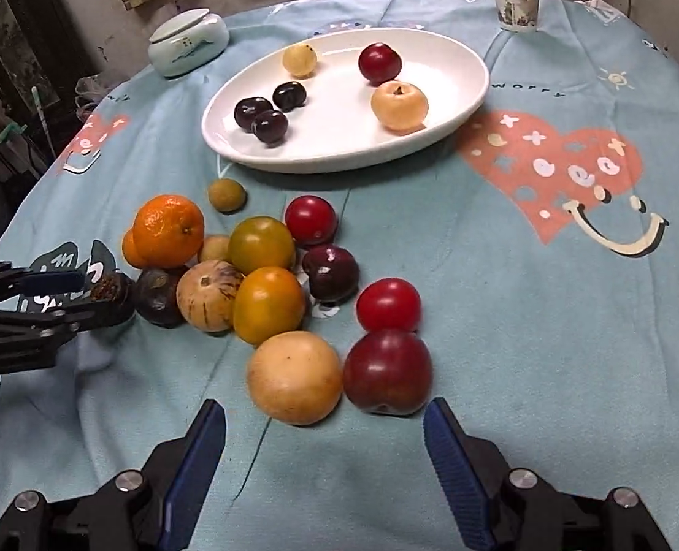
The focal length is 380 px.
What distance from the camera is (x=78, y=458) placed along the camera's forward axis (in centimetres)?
17.8

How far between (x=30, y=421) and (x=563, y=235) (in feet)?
1.304

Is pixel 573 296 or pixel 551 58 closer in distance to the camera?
pixel 573 296

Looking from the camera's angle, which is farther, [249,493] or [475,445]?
[249,493]

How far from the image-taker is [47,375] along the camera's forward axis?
224 mm

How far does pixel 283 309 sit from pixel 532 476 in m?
0.137

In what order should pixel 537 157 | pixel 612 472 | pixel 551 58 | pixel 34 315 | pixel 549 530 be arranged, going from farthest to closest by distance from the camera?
pixel 551 58 → pixel 537 157 → pixel 34 315 → pixel 612 472 → pixel 549 530

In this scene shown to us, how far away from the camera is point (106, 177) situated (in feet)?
1.193

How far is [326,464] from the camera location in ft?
0.519

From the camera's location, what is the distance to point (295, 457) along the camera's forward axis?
0.163m

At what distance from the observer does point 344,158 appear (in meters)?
0.226

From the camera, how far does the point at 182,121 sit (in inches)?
15.25

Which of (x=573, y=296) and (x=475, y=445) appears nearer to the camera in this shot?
(x=475, y=445)

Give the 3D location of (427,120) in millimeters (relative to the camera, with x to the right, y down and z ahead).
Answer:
(70, -124, 278)

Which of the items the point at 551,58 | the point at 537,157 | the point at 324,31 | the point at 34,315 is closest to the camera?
the point at 34,315

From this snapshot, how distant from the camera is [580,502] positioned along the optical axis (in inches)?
2.56

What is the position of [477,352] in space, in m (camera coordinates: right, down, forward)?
(0.069, 0.037, 0.176)

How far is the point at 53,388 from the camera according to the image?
21.5 centimetres

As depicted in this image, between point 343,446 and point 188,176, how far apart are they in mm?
267

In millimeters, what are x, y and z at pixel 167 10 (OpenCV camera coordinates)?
(-617, -1009, 1037)

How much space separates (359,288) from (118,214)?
0.251 meters

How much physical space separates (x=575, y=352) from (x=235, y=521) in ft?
0.614

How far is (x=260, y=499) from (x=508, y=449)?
0.118m
